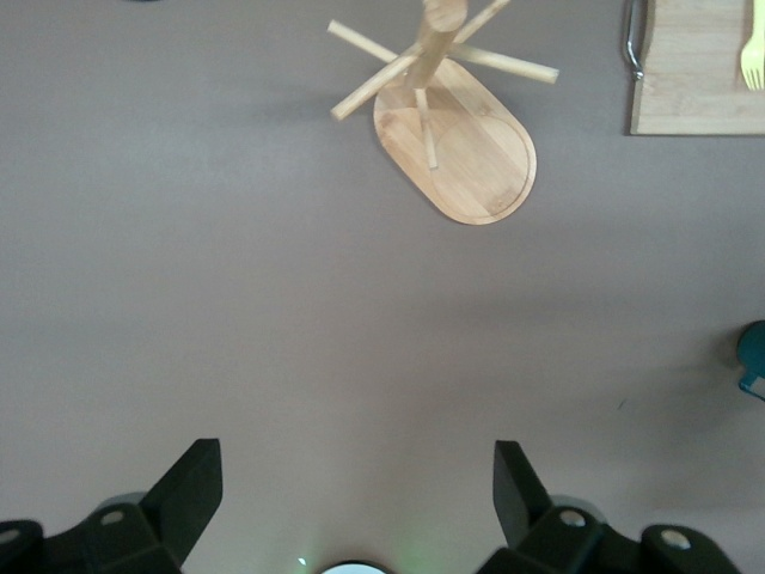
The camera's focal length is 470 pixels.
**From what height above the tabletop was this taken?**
~58.5 centimetres

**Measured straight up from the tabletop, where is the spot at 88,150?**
~0.0 centimetres

